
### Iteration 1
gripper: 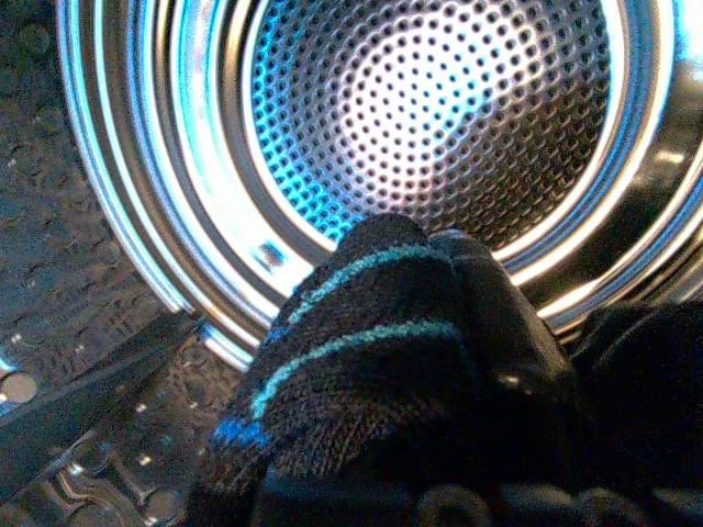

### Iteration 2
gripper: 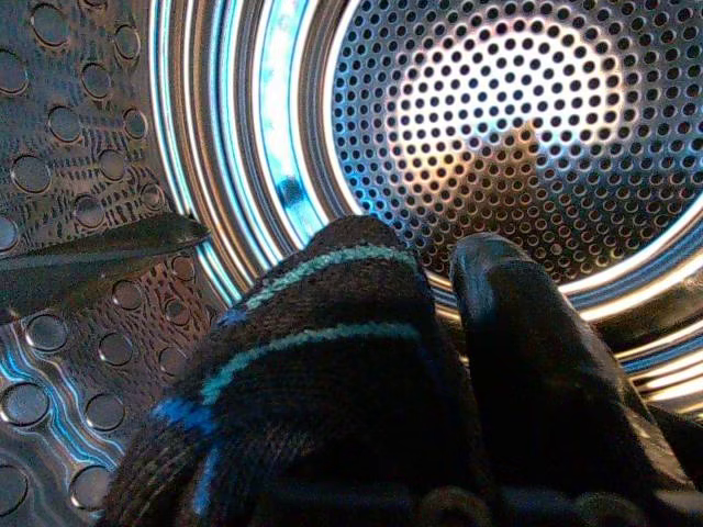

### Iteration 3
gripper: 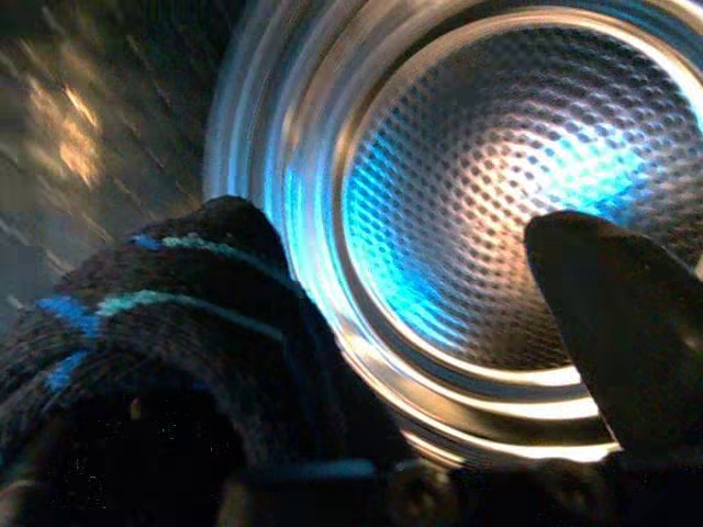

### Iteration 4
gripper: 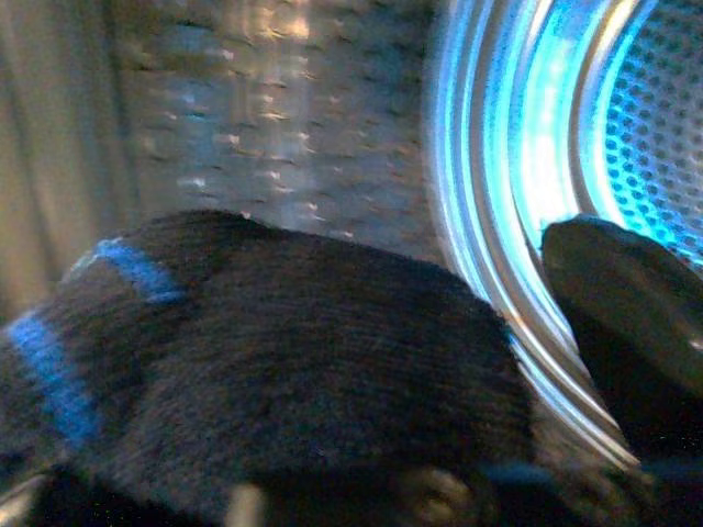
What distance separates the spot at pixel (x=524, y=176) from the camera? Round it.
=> 0.42 m
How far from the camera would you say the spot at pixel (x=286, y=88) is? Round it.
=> 0.34 m
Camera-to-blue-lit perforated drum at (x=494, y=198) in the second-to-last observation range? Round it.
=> 0.41 m
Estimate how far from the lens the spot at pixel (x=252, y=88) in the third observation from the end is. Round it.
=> 0.41 m
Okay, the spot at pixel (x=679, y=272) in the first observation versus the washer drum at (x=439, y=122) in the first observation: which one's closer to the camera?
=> the spot at pixel (x=679, y=272) in the first observation
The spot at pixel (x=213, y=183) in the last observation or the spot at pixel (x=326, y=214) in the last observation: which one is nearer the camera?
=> the spot at pixel (x=213, y=183) in the last observation
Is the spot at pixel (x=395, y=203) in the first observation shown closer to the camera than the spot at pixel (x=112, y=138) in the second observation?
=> no
